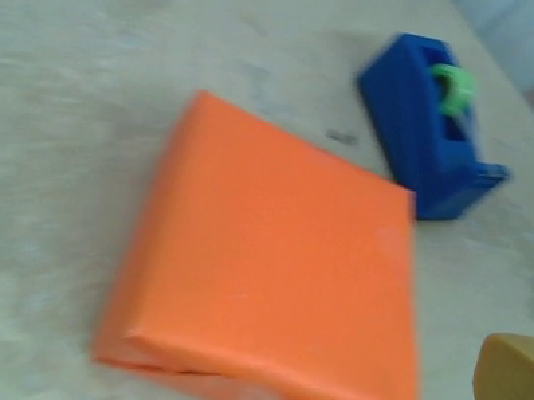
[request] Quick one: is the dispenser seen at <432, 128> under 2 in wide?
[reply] no
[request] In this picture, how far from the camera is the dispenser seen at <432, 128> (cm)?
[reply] 41.8
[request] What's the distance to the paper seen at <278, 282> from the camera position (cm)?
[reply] 26.0
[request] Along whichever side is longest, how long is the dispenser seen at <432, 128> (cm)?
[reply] 15.7
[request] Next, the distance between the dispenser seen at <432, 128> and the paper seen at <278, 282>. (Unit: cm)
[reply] 23.3
